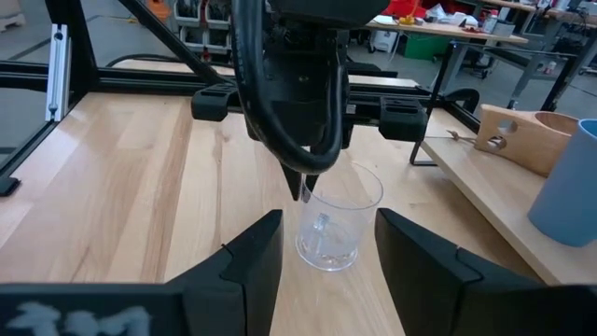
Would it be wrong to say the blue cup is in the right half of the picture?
No
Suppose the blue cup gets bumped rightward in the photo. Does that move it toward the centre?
No
